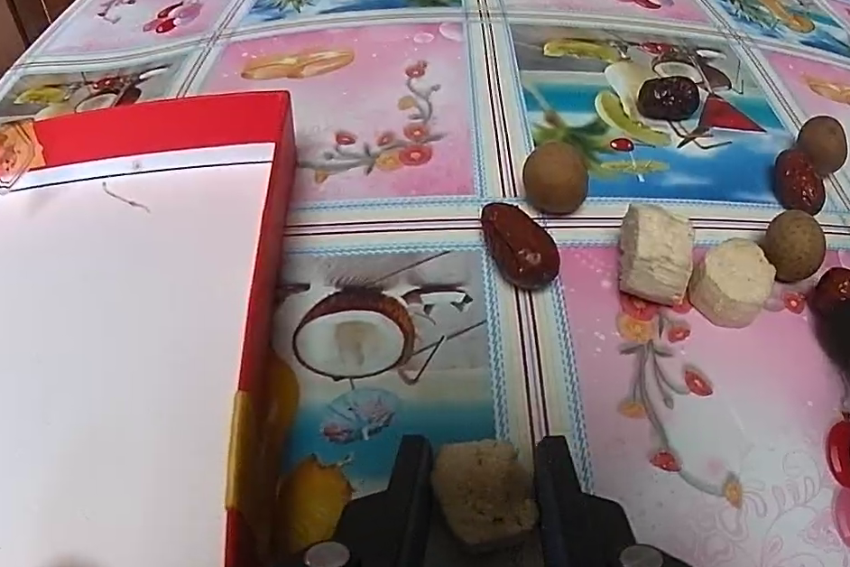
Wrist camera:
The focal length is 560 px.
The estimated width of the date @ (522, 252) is 1.7 centimeters.
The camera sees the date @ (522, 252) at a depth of 15.1 centimeters.
